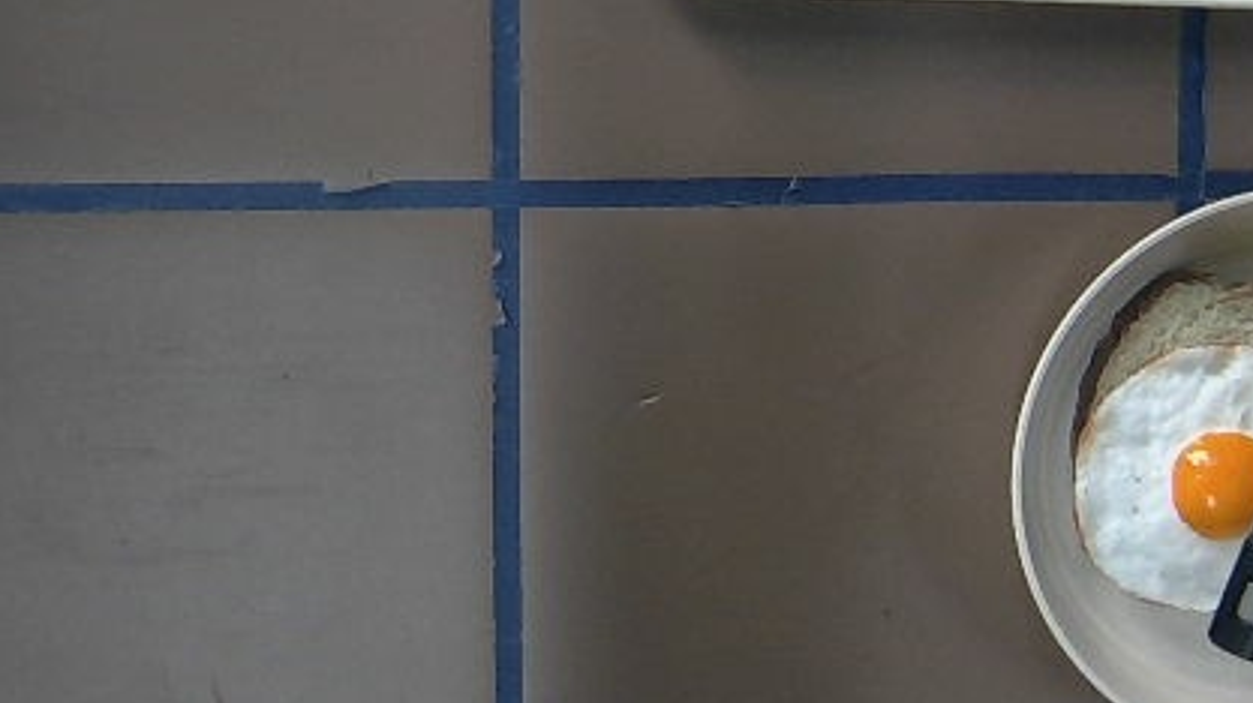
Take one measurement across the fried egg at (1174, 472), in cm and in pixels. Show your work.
Physical size: about 9.0 cm
Endpoints: (1112, 574), (1251, 349)
Size in the image = sqrt((1251 - 1112)^2 + (574 - 349)^2) = 264 px
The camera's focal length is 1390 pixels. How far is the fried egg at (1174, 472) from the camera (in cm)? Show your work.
Depth = focal length * physical size / size in the image = 1390 * 9.0 / 264 = 47.4 cm
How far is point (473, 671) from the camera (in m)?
0.509
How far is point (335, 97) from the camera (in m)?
0.494
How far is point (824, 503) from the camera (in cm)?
50.4
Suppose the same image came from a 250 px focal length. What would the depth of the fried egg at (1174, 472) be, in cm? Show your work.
Depth = focal length * physical size / size in the image = 250 * 9.0 / 264 = 8.5 cm
